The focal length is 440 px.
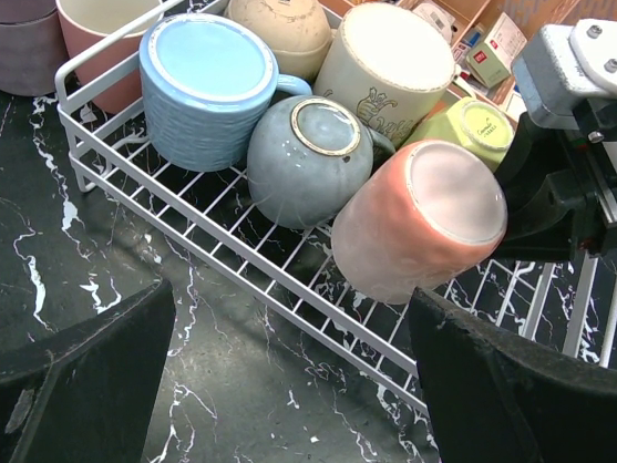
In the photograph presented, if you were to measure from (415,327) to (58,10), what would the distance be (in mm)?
360

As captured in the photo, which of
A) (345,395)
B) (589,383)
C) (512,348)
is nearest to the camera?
(589,383)

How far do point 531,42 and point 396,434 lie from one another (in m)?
0.305

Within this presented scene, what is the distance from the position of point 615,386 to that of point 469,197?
208 mm

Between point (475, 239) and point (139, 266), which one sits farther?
point (139, 266)

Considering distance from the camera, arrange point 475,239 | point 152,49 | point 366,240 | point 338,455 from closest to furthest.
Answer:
point 475,239 → point 366,240 → point 152,49 → point 338,455

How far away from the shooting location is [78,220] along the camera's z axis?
14.24 inches

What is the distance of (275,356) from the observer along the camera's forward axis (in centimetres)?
36.2

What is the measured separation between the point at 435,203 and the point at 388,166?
36mm

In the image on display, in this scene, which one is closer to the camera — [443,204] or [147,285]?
[443,204]

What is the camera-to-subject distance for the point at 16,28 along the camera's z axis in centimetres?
33.4

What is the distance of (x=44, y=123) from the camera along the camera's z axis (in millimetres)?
393

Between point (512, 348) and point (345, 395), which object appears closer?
point (512, 348)

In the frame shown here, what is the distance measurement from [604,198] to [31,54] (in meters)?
0.428

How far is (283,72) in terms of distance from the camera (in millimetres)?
372

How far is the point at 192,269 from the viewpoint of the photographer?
1.226 feet

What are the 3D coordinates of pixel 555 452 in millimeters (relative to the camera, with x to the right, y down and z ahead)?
(37, 33, 65)

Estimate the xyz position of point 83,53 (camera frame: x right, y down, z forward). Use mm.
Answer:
(-142, -112, 269)

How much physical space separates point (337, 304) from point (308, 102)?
18.2 cm

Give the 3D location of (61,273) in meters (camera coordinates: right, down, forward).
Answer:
(-0.198, 0.033, 0.338)

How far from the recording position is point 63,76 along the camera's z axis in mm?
262

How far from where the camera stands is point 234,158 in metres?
0.362

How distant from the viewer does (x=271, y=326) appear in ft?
1.223
